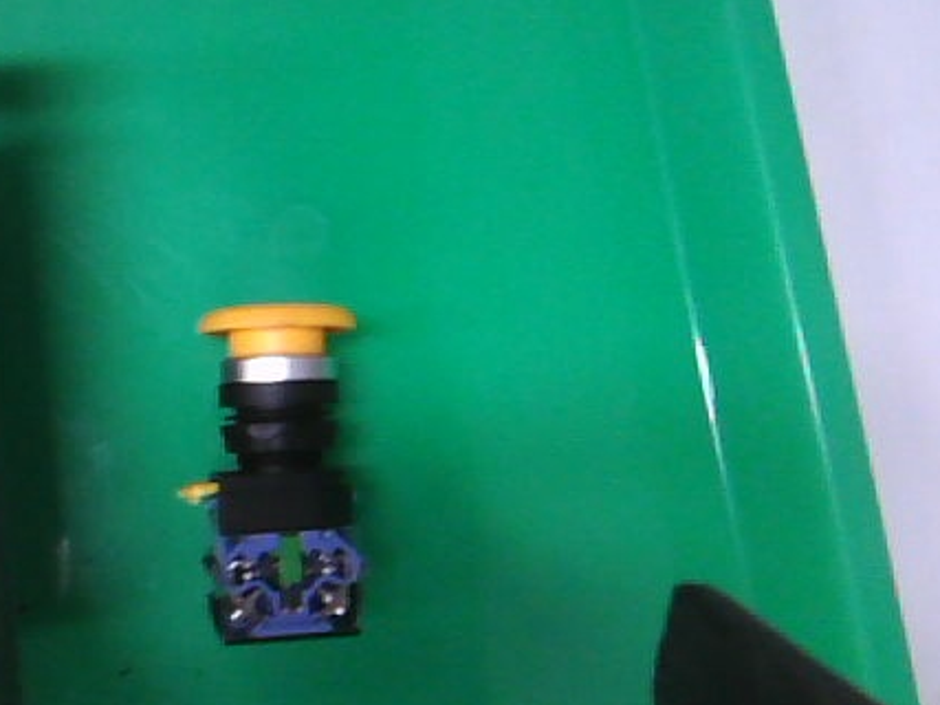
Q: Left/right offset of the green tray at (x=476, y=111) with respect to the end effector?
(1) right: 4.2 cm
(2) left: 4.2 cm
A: 1
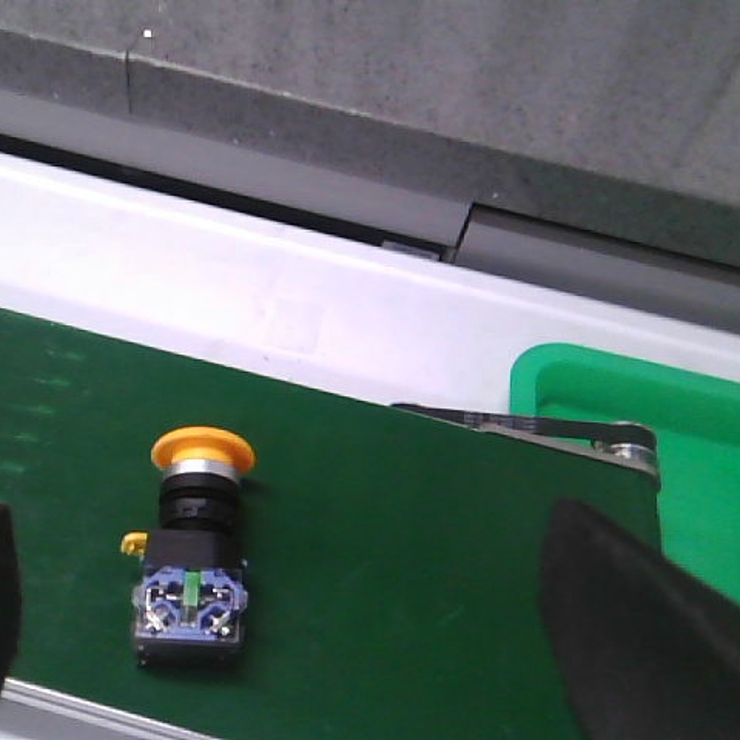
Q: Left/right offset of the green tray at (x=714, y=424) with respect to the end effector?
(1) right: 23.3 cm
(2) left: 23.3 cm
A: 1
